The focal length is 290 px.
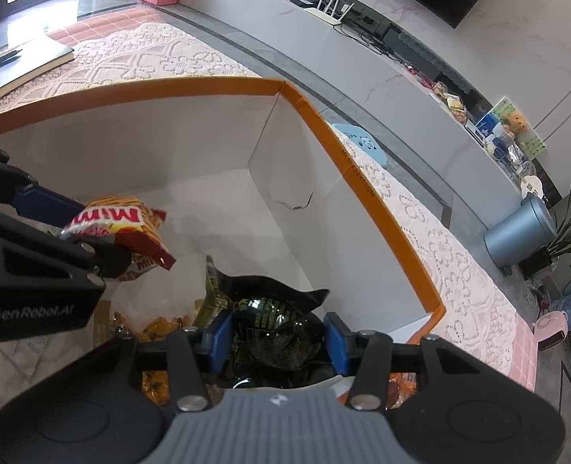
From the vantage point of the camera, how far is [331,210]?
0.216 metres

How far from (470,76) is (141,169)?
5.563ft

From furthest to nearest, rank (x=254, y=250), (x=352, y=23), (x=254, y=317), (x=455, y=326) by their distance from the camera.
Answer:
(x=352, y=23), (x=455, y=326), (x=254, y=250), (x=254, y=317)

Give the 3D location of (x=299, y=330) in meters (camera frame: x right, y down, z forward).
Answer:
(0.006, 0.042, 0.121)

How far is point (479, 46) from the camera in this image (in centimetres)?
106.4

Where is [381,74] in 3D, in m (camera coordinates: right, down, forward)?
(0.480, -0.798, 1.278)

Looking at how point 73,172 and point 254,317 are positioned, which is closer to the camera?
point 254,317

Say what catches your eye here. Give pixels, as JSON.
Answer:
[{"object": "blue stool", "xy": [358, 140]}]

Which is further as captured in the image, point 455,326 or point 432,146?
point 432,146

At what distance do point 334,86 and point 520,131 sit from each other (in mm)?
1081

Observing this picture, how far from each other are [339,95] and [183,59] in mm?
1230

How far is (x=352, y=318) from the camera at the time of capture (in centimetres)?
22.6

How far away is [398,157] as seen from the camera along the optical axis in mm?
1323

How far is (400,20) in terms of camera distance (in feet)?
4.002

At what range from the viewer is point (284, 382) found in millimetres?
122

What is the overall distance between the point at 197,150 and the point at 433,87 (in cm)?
159.4

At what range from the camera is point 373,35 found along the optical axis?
1.365m

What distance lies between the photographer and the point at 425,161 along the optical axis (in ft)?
4.685
